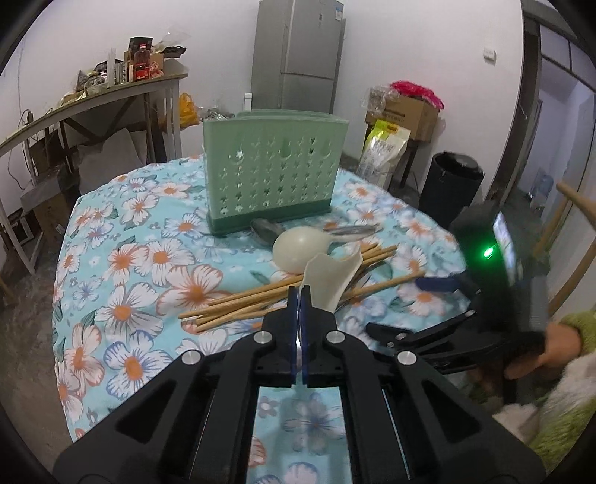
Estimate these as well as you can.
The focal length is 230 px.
- What's the distance to the floral tablecloth near (x=149, y=231) from the camera position? A rough figure will do. Reply in plain English.
- Roughly 243 mm.
- Give me the direct distance from the cardboard box near (x=406, y=111) to the grey fridge near (x=298, y=56). A rough figure will do. Reply in plain English.
- It comes to 1013 mm.
- does the black bin near (x=450, y=182) sit closer to the lens than the grey fridge near (x=298, y=56) does
Reply YES or NO.
- YES
- Please determine how far apart the point at (x=317, y=124) and the black bin near (x=450, y=182) are. A rough figure will do. Reply in plain English.
- It comes to 1233 mm.
- From this vantage point, how far off is the beige rice paddle near (x=329, y=277)? A rough figure will do. Reply in plain English.
- About 169 mm.
- Nearer to camera: the point at (x=290, y=349), or the cardboard box near (x=406, y=111)? Reply in plain English.
- The point at (x=290, y=349), by the look of it.
